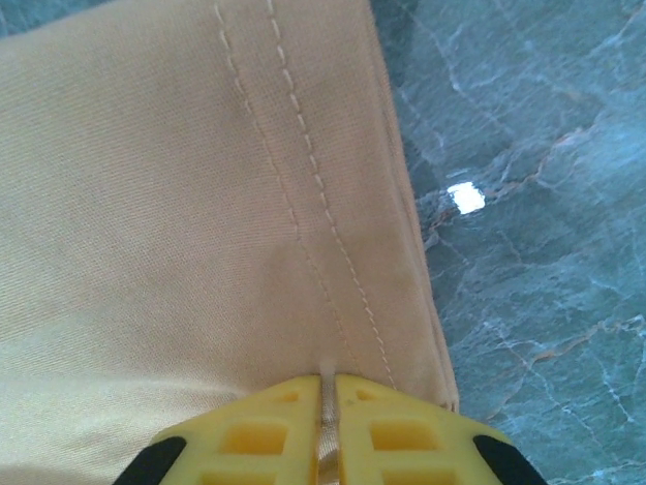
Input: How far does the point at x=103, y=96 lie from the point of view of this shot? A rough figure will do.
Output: 0.06 meters.
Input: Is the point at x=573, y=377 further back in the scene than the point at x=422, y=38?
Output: Yep.
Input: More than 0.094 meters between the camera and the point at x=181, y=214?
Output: Nope.
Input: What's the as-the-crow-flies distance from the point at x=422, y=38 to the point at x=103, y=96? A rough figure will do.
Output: 0.05 meters.
